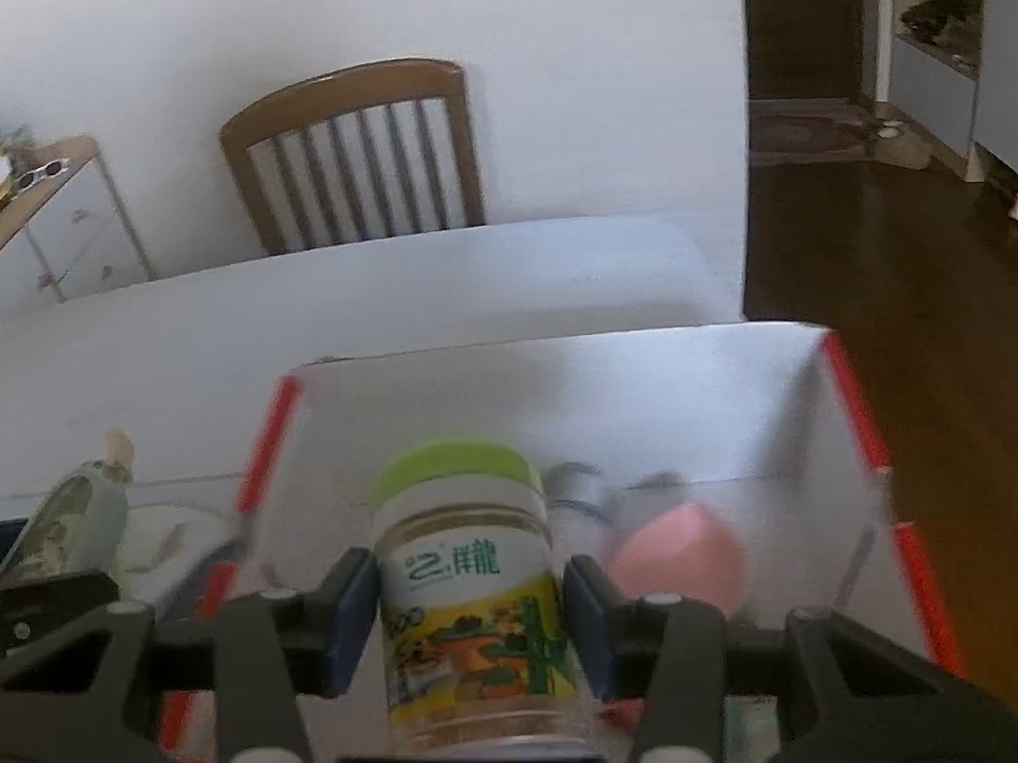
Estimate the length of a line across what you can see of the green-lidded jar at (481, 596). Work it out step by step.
True size ≈ 3.5 cm
Endpoints: (381, 606), (558, 589)
Size in the image = √((558 − 381)² + (606 − 589)²) = 178 px
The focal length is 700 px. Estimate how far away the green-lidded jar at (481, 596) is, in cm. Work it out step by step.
Distance from the camera = focal length × true size ÷ size in the image = 700 × 3.5 ÷ 178 = 13.8 cm
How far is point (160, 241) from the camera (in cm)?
136.9
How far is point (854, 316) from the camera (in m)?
1.59
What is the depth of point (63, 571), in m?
0.18
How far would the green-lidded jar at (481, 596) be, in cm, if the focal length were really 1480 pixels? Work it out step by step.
Distance from the camera = focal length × true size ÷ size in the image = 1480 × 3.5 ÷ 178 = 29.1 cm
